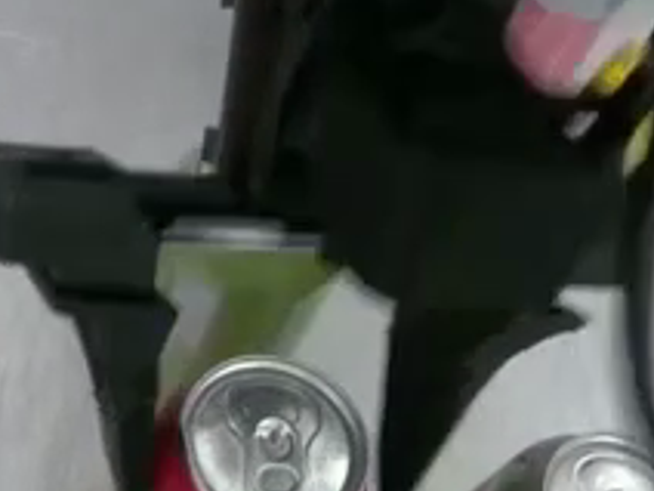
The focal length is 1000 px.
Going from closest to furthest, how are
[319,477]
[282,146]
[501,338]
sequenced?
[282,146] → [319,477] → [501,338]

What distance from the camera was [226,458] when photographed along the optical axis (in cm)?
26.3

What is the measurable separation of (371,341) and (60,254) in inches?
10.11

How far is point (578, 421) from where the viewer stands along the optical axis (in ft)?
1.531

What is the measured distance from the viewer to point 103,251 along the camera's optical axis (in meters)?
0.218

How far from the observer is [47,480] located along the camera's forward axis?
0.366 m

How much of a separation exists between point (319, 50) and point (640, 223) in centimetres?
7.7

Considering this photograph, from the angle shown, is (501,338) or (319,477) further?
(501,338)

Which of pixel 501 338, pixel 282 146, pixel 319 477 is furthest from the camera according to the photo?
pixel 501 338

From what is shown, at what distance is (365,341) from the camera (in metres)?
0.454

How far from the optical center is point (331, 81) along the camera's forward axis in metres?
0.232

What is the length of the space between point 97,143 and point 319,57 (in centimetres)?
26.0

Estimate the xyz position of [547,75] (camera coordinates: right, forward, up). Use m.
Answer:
(0.043, 0.219, 0.033)

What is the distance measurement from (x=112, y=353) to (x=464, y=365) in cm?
11.0

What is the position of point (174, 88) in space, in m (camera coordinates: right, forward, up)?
(-0.077, 0.505, 0.078)

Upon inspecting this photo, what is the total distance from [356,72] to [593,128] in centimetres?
5.0

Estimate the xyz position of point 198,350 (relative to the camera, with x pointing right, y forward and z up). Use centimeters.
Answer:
(-4.3, 32.8, -3.4)

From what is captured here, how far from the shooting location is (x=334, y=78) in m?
0.231

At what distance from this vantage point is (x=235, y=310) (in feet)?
1.034

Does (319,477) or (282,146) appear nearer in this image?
(282,146)

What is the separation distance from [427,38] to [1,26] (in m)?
0.331

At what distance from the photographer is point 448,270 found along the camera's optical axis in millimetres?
216
